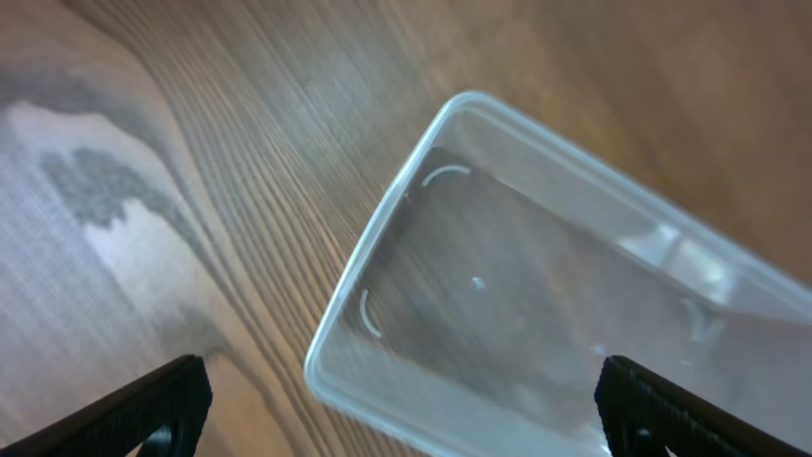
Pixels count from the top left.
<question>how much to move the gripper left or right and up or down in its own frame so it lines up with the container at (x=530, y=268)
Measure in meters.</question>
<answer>right 0.100 meters / down 0.101 meters</answer>
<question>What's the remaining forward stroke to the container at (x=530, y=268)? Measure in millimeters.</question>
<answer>213 millimeters</answer>
